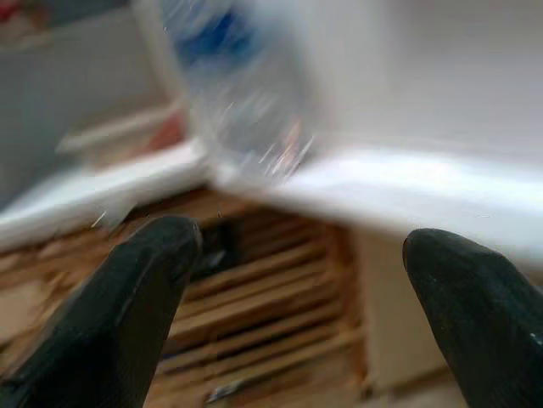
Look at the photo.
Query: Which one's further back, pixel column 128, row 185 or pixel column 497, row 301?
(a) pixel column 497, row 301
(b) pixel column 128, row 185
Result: (b)
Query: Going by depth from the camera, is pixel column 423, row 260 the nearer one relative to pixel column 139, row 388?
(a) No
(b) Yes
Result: (a)
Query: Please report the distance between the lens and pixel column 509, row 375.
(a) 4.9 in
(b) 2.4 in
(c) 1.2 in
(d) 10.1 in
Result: (b)
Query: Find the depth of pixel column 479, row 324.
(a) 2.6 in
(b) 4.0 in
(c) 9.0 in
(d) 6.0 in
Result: (a)
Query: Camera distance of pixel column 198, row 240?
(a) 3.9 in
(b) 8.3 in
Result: (a)
